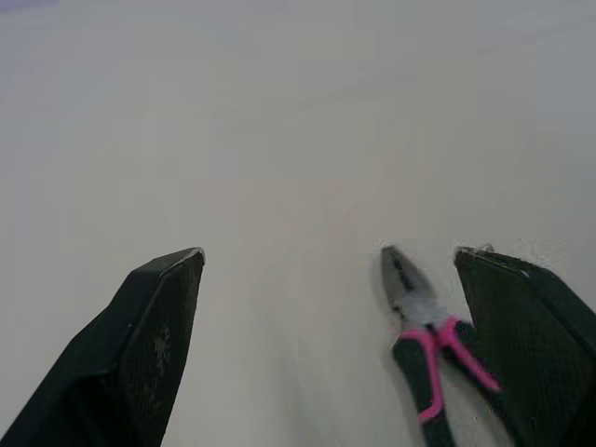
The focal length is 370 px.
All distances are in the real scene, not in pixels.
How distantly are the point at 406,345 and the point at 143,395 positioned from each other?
0.556 feet

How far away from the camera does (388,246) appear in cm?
24.8

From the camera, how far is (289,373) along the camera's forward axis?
212 mm

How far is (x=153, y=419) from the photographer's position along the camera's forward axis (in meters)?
0.066

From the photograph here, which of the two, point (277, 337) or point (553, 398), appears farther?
point (277, 337)

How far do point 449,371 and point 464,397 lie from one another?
0.047 ft

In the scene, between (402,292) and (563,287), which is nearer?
(563,287)

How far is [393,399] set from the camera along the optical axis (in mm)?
196

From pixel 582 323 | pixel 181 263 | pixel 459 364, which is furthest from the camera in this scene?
pixel 459 364

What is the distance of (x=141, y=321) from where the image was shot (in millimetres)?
62

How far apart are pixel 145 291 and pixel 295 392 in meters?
0.163

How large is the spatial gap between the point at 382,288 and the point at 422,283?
0.081ft

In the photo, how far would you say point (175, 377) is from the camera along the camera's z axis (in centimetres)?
7.8

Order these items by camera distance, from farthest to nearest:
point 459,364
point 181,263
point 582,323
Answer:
point 459,364
point 181,263
point 582,323

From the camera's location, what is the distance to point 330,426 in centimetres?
19.4

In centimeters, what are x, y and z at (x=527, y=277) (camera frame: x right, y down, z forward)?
(4.4, 1.1, 7.2)

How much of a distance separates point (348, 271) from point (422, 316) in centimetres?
5.5

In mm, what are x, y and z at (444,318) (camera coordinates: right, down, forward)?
(85, 56, 217)

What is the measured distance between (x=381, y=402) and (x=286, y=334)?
0.217 ft

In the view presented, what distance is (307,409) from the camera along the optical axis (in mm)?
200

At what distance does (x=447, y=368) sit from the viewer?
0.660 ft

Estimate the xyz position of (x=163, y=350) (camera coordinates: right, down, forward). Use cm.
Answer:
(-2.7, 2.5, 7.1)
